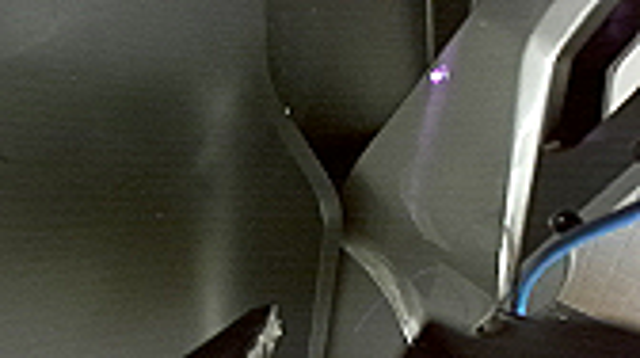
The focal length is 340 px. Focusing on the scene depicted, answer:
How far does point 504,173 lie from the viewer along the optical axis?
11.5cm

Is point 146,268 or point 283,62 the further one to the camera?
point 283,62

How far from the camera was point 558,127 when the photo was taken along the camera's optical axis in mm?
117

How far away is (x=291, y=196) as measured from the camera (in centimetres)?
13.9

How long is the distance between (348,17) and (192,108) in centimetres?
13.7

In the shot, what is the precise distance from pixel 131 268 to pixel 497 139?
0.466 feet

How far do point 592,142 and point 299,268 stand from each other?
112 mm

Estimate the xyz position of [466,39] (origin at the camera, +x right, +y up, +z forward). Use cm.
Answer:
(5.3, 5.2, 11.9)

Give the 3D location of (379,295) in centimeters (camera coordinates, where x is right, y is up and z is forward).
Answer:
(2.7, -4.5, 14.5)

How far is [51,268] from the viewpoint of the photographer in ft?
0.378

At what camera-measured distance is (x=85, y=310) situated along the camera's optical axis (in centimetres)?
12.4

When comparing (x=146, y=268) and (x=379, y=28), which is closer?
(x=146, y=268)

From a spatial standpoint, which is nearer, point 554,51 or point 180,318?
point 554,51

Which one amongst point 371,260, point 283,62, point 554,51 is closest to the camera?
point 554,51

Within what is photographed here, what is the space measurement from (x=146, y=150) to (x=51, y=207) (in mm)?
35

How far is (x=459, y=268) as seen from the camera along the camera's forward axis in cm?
12.5

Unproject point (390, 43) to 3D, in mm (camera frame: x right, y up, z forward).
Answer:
(55, 106, 249)

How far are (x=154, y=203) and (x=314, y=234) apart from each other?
0.063 m

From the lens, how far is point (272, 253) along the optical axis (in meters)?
0.147

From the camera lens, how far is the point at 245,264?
0.494 feet

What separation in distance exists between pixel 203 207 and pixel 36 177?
2.18 inches

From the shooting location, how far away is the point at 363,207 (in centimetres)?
14.5

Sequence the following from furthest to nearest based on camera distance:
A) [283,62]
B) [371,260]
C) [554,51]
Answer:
[283,62], [371,260], [554,51]
